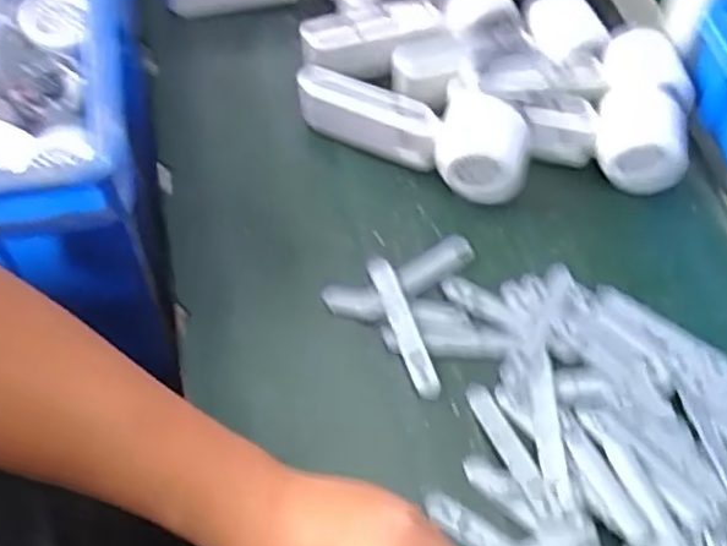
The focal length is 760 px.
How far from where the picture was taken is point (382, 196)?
1.870ft

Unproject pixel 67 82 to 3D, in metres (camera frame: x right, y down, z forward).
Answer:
(-0.214, -0.137, 0.579)

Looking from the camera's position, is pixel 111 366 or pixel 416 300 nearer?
pixel 111 366

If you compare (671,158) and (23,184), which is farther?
(671,158)

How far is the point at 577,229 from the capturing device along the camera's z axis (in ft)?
1.825

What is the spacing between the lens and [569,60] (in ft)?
1.887

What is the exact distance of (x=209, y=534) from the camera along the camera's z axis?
1.168 ft

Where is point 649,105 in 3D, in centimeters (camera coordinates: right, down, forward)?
(20.8, -12.0, 55.2)

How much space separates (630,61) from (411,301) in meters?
0.254

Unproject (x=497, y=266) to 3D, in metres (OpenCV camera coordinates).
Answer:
(0.095, -0.004, 0.532)

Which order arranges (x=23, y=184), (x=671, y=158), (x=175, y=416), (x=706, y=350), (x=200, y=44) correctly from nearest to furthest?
(x=175, y=416), (x=23, y=184), (x=706, y=350), (x=671, y=158), (x=200, y=44)

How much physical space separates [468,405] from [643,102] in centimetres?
26.3

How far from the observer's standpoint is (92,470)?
356 millimetres

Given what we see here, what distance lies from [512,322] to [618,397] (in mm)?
83

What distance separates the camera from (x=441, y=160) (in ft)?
1.750

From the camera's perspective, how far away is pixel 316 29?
1.934 ft

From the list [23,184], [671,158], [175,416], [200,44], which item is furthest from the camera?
[200,44]

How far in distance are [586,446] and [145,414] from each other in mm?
258

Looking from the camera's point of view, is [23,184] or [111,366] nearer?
[111,366]

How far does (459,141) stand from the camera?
53.2 cm

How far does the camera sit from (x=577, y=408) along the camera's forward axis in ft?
1.531

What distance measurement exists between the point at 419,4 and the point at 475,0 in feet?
0.142

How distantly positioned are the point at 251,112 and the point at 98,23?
0.427 ft
